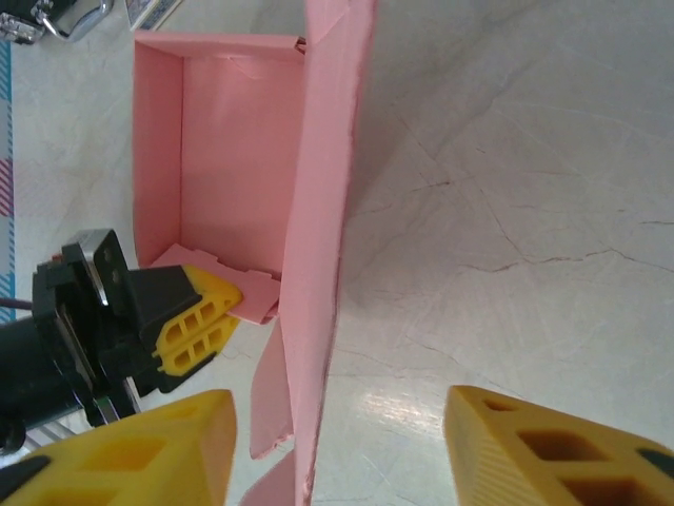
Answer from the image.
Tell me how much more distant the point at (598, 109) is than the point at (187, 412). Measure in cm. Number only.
10.4
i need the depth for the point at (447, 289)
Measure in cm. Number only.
22.5
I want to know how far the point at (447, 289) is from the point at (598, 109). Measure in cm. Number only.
10.9
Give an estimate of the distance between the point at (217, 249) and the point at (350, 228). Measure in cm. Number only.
10.8
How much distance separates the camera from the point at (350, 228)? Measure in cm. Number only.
25.9
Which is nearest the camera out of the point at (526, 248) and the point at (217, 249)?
point at (526, 248)
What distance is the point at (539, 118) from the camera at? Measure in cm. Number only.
19.6
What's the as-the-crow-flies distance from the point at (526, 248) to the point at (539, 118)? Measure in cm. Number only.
6.2
